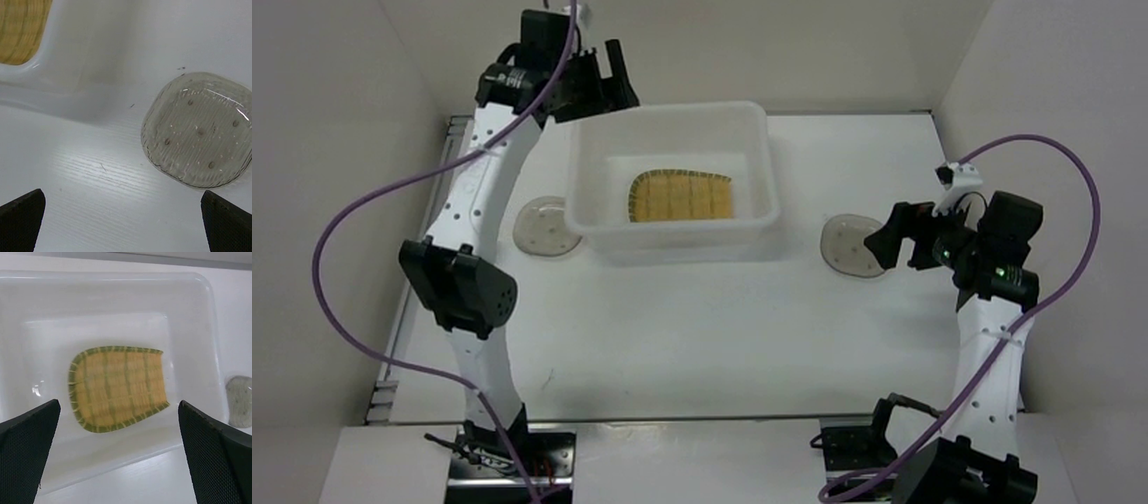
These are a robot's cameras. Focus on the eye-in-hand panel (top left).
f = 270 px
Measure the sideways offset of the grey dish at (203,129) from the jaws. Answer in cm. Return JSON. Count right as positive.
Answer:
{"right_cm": 9.8}
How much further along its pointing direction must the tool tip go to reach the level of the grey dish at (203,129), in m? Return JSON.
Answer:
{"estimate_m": 0.177}
